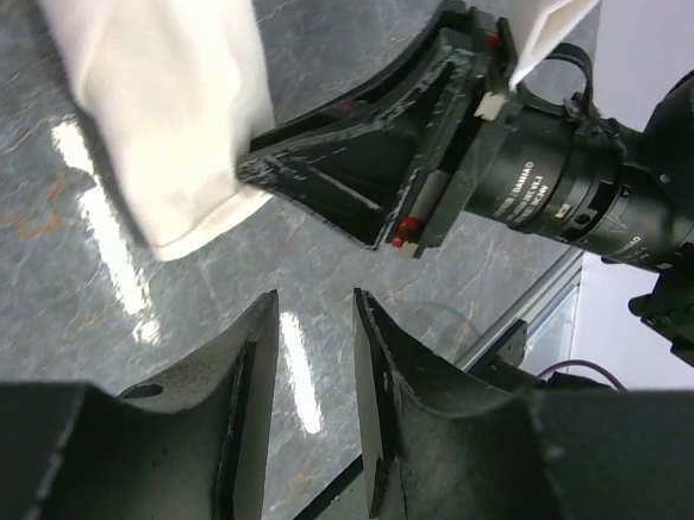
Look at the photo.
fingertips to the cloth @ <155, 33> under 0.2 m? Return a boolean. true
